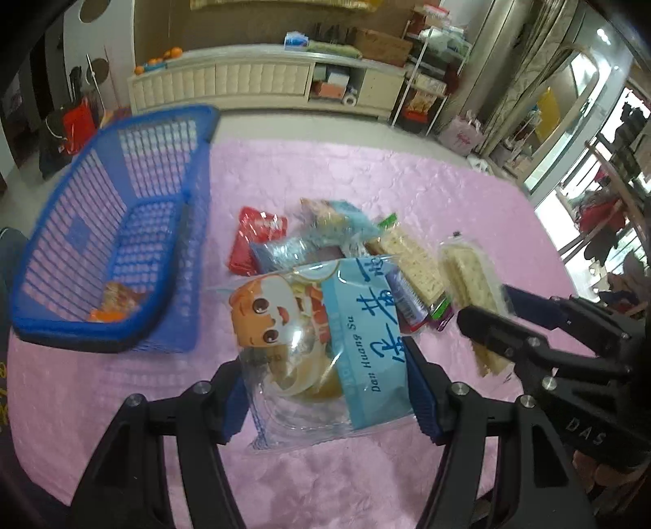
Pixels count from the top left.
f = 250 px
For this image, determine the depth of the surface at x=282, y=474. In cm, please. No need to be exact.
16

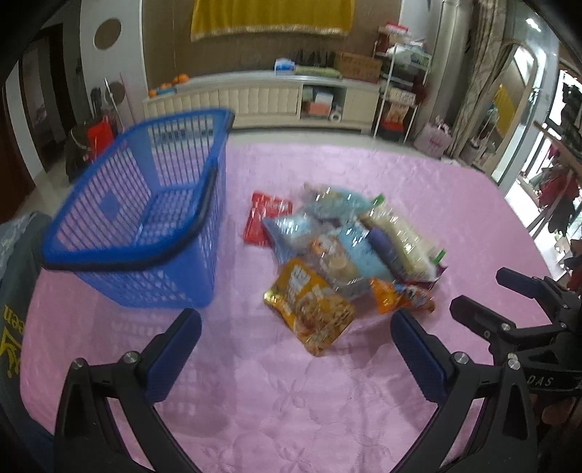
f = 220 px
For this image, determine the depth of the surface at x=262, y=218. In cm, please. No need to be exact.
28

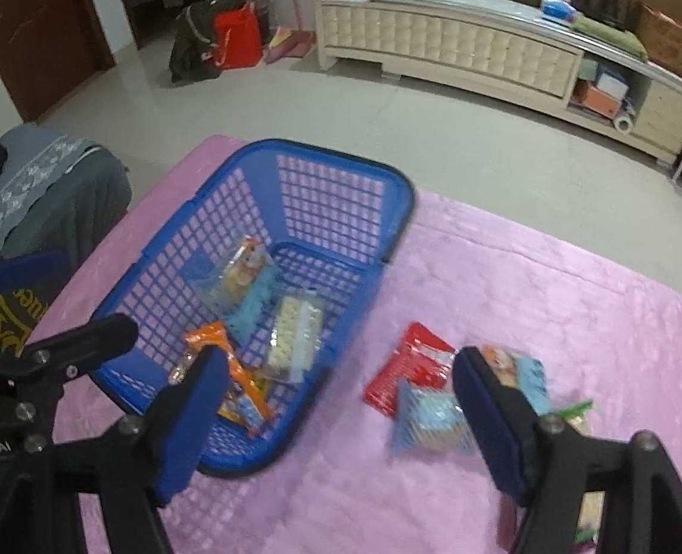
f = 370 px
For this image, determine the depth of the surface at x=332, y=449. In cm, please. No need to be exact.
29

